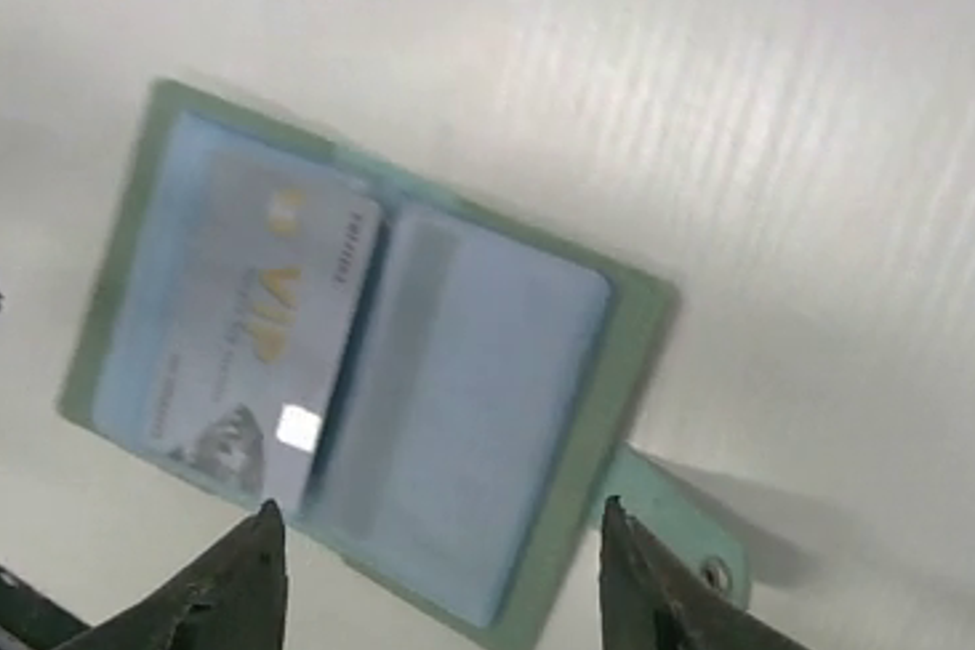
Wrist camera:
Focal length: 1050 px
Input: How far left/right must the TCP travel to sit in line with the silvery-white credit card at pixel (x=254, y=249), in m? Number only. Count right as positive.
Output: -0.056
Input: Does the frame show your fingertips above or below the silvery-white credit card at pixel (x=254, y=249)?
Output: Below.
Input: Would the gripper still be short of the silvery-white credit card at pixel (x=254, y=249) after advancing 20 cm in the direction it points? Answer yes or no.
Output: No.
